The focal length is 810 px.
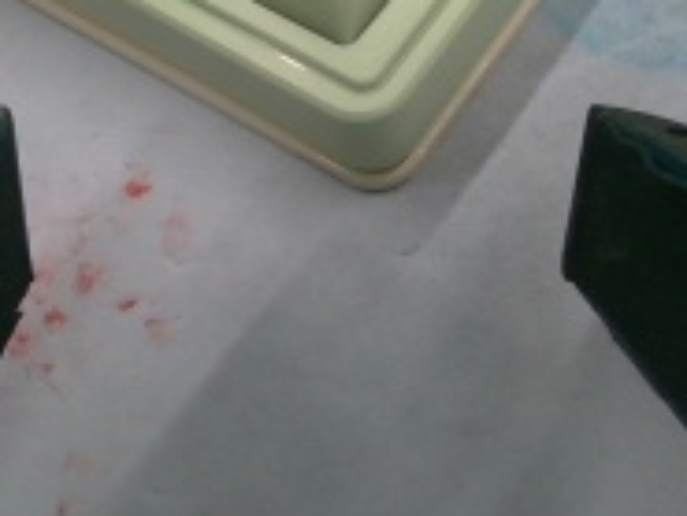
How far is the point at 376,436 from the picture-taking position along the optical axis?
115 mm

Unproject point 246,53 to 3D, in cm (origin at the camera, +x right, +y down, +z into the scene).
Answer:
(-1.4, -3.0, 11.7)

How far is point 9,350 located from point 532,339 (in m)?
0.08

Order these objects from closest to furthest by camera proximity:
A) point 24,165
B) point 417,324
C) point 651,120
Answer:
point 651,120 → point 417,324 → point 24,165

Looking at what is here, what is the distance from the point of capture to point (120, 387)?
0.407 ft

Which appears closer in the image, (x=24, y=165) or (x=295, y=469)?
(x=295, y=469)

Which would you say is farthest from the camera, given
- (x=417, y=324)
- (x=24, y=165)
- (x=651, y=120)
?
(x=24, y=165)

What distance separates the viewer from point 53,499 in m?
0.12

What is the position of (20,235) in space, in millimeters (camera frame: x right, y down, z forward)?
(-42, -3, 102)

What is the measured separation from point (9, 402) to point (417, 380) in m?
0.07

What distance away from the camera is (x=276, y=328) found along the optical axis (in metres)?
0.12

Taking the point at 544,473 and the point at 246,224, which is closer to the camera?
the point at 544,473

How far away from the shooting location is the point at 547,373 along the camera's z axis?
0.378 feet

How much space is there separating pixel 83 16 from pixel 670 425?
0.390ft

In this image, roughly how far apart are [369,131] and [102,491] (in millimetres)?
66

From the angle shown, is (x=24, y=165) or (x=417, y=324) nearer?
(x=417, y=324)

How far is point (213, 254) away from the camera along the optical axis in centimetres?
13.0

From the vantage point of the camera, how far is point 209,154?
13.7cm

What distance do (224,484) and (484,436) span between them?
3.7 centimetres

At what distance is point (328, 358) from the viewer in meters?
0.12

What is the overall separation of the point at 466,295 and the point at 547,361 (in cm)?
1.5

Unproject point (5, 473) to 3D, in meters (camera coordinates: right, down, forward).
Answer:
(-0.052, 0.033, 0.122)

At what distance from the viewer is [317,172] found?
0.434 ft
